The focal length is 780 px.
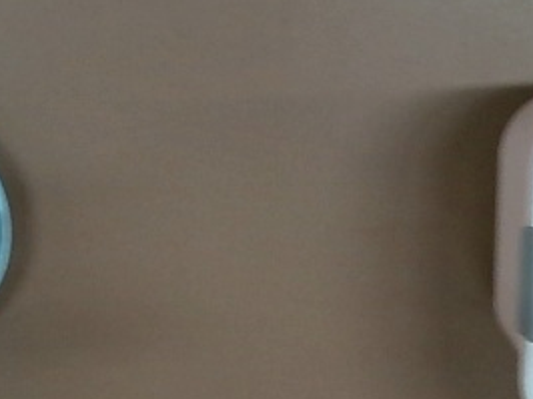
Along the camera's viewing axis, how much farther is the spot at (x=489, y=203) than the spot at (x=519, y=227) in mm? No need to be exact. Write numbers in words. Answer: One hundred thirty-four millimetres.
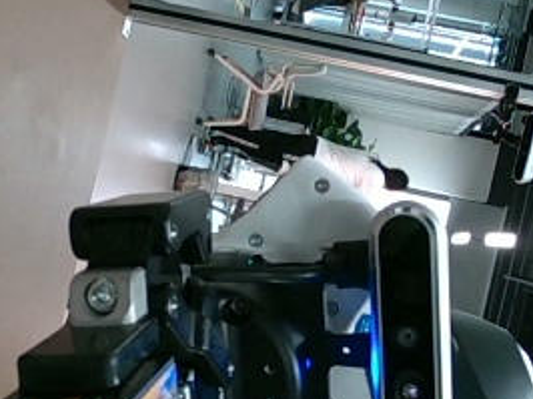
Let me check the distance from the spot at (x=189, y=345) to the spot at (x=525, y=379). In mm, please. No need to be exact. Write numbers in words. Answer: Two hundred thirty-two millimetres.
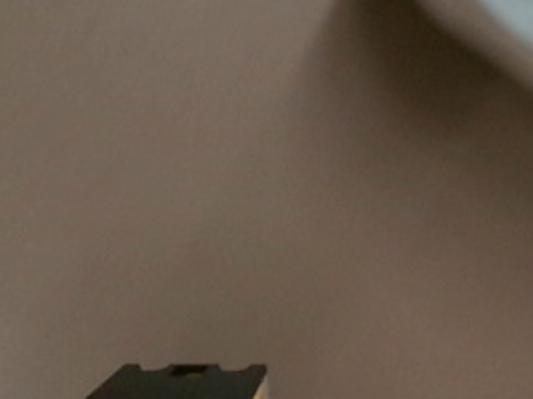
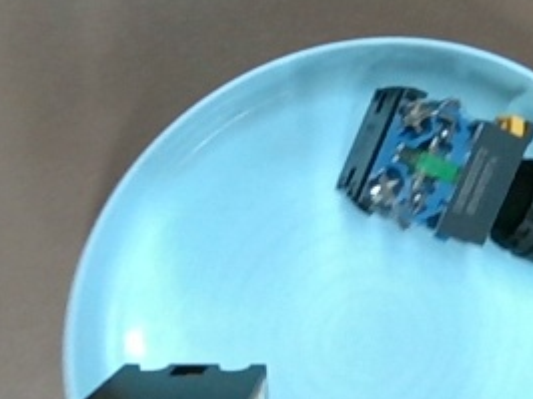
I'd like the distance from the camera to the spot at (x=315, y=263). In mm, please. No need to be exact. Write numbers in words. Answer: Two hundred forty millimetres.
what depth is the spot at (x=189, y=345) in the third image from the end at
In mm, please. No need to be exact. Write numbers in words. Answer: Two hundred fifty-five millimetres.
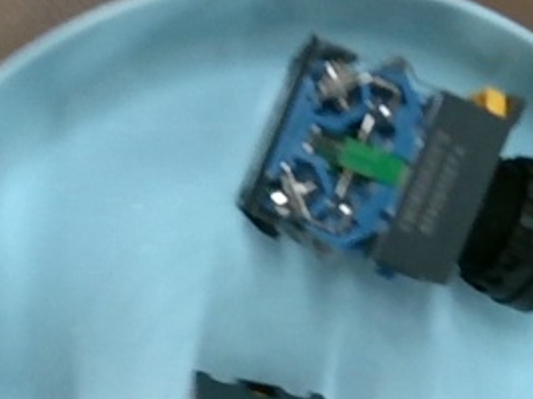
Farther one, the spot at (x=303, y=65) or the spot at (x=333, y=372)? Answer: The spot at (x=333, y=372).
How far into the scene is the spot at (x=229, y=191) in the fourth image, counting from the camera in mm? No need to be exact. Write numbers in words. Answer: Two hundred thirty-two millimetres.
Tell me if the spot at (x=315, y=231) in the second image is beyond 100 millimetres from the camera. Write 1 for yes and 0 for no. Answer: 1
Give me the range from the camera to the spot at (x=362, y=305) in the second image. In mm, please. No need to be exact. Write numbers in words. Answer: Two hundred eighty-five millimetres.
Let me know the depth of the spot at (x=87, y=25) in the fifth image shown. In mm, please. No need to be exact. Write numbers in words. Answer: One hundred thirty-seven millimetres.
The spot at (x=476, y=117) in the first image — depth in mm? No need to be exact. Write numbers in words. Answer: Five hundred sixty-four millimetres.
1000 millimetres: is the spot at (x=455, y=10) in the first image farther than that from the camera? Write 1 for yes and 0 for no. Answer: 0
